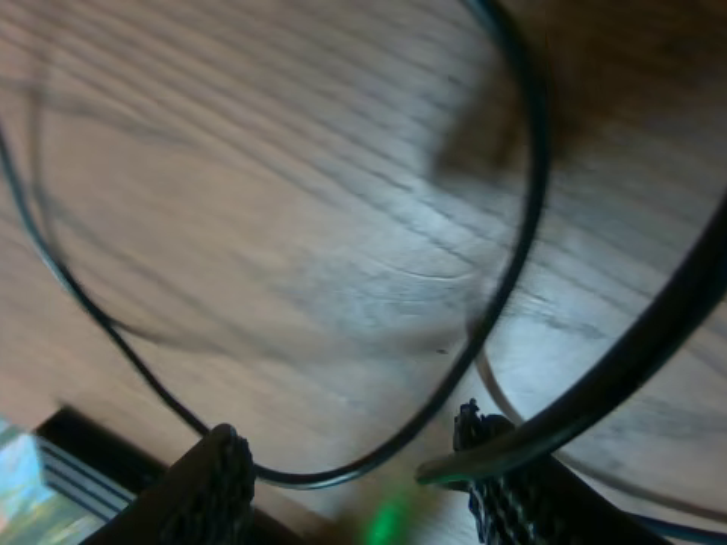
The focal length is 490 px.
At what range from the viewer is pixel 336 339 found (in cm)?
18.1

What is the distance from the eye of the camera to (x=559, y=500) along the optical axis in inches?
2.50

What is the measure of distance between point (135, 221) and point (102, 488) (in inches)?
6.81

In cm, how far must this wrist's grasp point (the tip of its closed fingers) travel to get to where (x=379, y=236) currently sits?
7.4

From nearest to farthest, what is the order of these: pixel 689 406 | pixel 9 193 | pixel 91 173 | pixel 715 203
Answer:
pixel 715 203
pixel 689 406
pixel 91 173
pixel 9 193

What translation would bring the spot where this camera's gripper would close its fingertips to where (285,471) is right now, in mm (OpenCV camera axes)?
(-35, 62, 140)

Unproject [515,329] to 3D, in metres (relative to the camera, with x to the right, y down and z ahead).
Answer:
(0.046, 0.017, 0.150)

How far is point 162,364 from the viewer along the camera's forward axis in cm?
23.3

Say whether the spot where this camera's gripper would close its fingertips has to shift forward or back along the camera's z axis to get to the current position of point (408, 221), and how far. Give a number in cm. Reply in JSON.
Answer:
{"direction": "forward", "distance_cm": 5.2}

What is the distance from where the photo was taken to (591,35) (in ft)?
0.357

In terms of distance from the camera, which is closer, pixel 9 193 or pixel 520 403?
pixel 520 403

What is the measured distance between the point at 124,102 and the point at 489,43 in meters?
0.124

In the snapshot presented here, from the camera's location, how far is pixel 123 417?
27.3 cm

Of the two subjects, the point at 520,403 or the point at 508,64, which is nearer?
the point at 508,64

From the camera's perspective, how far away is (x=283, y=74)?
14.1 centimetres

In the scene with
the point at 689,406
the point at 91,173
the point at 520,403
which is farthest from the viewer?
the point at 91,173

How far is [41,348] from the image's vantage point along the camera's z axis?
0.899ft

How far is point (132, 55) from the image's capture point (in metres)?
0.158

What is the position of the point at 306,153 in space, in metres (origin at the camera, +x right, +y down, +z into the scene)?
(-0.017, -0.036, 0.150)

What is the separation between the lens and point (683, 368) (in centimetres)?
13.5

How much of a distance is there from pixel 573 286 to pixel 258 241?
103 millimetres

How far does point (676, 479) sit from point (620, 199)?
9.4cm

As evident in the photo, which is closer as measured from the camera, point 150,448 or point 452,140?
point 452,140

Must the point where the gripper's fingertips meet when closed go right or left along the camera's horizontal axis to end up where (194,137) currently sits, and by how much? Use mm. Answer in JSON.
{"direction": "left", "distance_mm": 54}

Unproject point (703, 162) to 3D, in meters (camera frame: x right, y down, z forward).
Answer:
(0.077, -0.025, 0.112)

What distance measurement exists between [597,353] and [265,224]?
112 mm

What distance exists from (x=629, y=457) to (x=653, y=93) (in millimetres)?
111
